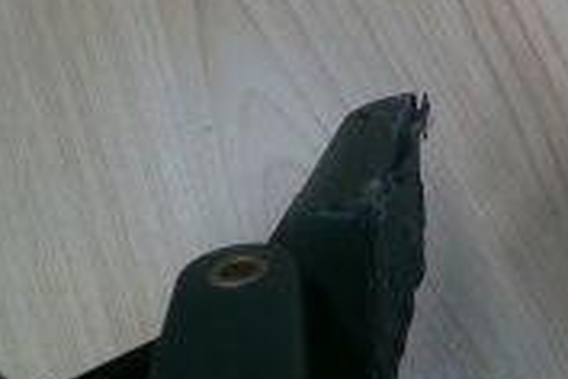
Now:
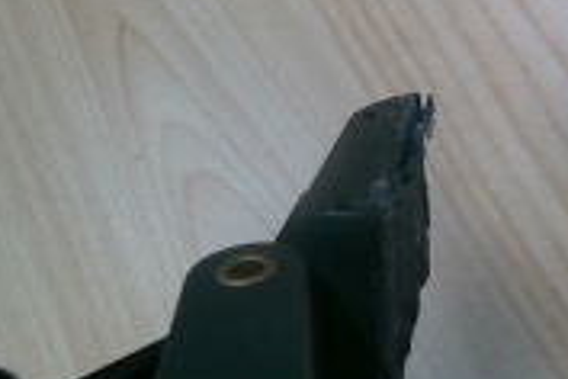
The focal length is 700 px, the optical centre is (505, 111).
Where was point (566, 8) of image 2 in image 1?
out of view
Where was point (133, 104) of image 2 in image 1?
[209, 63]
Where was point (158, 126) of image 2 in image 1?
[238, 96]
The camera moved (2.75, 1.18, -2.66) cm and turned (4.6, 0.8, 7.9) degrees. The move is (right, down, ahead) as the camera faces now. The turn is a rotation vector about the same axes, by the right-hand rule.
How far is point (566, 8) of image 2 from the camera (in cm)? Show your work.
In image 1: out of view, so can't triangulate
Depth by eye ≈ 14.3 cm
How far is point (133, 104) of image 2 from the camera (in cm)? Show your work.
In image 1: (209, 63)
Lens distortion: small
Corrected for the turn = (209, 63) rotated by (-4.6, -0.8, -7.9) degrees = (197, 161)
Disparity in x = 197 - 133 = 64 px
Pixels from centre = 197 - 505 = -308 px
Depth = (focal length · move right - pixels from centre · move ahead) / disparity = (700 · 2.75 - (-308) · (-2.66)) / 64 = (1925 - 819.28) / 64 = 1105.72 / 64 = 17.3 cm
